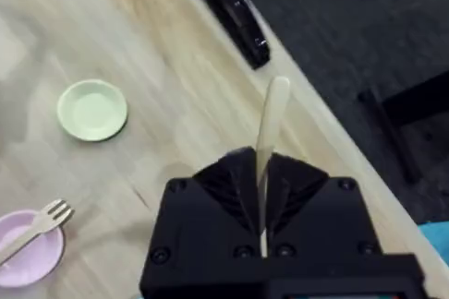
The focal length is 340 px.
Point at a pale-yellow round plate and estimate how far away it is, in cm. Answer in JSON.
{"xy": [91, 101], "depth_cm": 43.2}
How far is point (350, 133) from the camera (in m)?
1.687
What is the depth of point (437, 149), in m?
1.884
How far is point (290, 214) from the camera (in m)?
0.134
